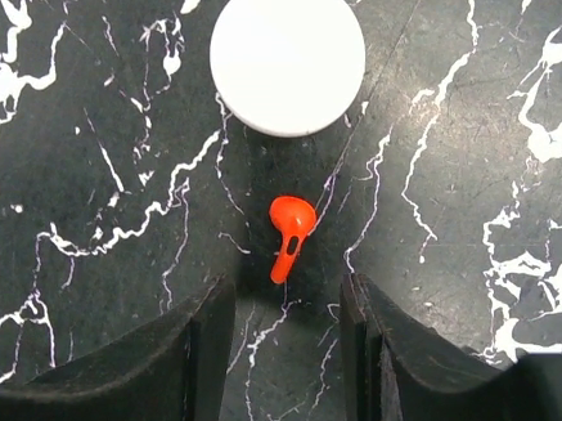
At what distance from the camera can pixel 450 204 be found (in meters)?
0.179

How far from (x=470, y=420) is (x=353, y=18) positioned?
138 millimetres

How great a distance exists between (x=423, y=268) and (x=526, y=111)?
6.6cm

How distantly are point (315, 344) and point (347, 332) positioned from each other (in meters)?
0.070

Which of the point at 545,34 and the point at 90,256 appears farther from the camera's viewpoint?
the point at 90,256

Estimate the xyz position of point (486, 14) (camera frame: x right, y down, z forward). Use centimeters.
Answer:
(6.9, -6.5, 16.5)

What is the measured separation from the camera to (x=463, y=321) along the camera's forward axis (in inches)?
7.33

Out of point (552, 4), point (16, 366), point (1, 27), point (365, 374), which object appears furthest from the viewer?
point (16, 366)

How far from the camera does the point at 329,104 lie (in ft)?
0.531

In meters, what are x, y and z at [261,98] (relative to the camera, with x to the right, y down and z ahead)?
(-0.006, -0.035, 0.163)

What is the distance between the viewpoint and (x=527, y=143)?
0.171 m

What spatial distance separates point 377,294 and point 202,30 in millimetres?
112

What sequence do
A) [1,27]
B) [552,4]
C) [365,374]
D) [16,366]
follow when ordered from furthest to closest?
1. [16,366]
2. [1,27]
3. [552,4]
4. [365,374]

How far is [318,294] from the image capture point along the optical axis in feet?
0.626

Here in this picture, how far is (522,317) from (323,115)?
10.7 centimetres

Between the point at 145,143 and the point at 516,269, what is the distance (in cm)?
14.3

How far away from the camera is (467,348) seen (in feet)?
0.617

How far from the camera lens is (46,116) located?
0.623ft

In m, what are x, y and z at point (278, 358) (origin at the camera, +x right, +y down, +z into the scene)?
(-0.001, 0.058, 0.198)

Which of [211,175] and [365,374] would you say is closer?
[365,374]

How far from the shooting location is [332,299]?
19.1 cm

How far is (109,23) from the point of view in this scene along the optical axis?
0.181 m

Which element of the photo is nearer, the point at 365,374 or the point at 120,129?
the point at 365,374
